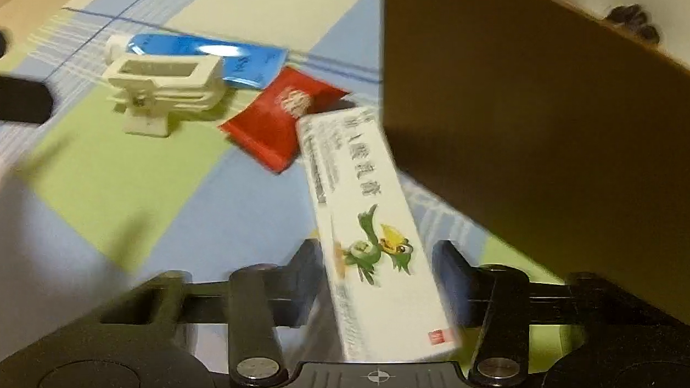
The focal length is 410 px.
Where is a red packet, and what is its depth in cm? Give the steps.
Location: (264, 129)
Opposite edges: (248, 153), (309, 76)
Size in the image = sqrt((309 - 248)^2 + (153 - 76)^2) = 98 px
Actual size ≈ 5.5 cm
Distance = focal length * actual size / size in the image = 410 * 5.5 / 98 = 23.0 cm
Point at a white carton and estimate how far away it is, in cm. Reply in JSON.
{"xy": [383, 288], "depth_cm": 12.4}
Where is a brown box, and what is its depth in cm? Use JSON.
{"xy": [663, 171], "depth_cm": 10.2}
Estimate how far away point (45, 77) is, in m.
0.269
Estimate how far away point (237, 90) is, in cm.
25.2
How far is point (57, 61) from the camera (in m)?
0.283
